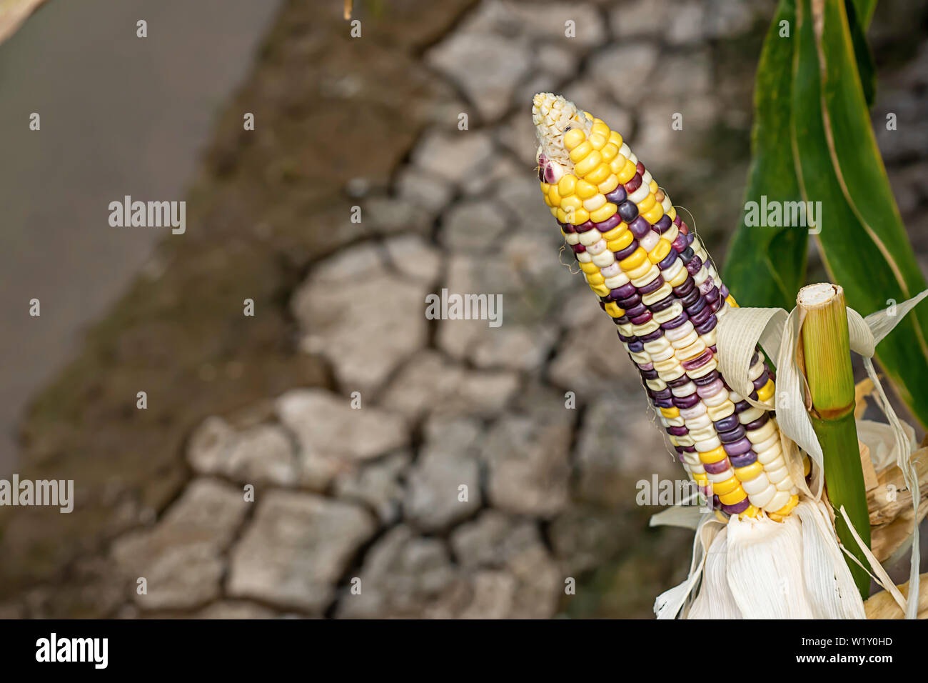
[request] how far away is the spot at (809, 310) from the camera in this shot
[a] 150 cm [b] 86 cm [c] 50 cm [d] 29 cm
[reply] [d]
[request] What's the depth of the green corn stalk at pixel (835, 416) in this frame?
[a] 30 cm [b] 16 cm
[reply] [a]
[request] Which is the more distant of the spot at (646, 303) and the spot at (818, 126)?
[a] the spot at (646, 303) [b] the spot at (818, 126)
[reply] [b]
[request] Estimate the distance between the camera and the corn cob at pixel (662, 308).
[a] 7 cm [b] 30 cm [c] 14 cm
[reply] [b]
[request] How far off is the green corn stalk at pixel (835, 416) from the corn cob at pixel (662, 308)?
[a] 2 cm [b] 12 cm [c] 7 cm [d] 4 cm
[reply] [c]
